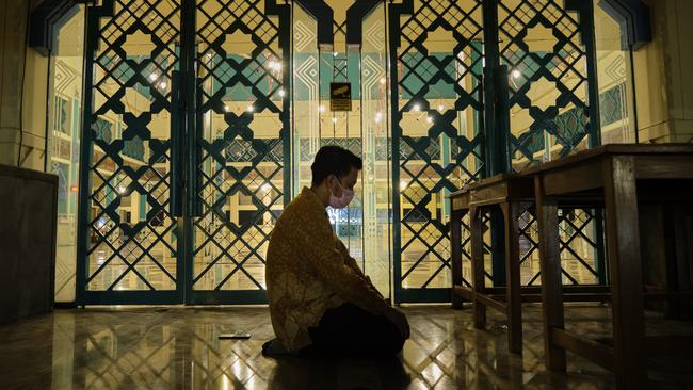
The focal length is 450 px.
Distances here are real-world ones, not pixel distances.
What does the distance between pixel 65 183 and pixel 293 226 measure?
305cm

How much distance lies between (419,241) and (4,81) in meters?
4.03

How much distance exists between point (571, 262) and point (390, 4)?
3.54 meters

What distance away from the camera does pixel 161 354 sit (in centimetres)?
252

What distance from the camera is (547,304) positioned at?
2131mm

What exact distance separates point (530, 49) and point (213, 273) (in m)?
3.71

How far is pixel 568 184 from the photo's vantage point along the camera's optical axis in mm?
1915

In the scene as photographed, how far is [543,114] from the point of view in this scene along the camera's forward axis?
13.9ft

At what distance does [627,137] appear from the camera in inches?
171

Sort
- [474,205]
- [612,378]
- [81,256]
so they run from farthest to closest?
[81,256], [474,205], [612,378]

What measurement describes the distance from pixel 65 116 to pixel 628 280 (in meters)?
4.65

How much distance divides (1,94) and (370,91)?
335 cm

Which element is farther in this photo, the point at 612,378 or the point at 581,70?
the point at 581,70

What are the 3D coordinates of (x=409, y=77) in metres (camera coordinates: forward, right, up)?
(4.29, 0.60, 1.12)

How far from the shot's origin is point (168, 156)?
4.22 meters

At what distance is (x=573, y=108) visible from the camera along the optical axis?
4.28 meters

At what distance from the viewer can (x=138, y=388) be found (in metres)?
1.97

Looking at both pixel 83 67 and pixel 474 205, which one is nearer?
pixel 474 205

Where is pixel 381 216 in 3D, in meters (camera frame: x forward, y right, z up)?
(4.23, 0.33, -0.21)

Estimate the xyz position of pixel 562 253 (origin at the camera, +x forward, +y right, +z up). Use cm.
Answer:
(467, 224, -60)

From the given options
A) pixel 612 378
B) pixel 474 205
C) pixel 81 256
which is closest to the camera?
pixel 612 378

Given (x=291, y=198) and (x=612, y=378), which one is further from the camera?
(x=291, y=198)

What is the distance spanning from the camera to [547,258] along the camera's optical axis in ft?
7.05
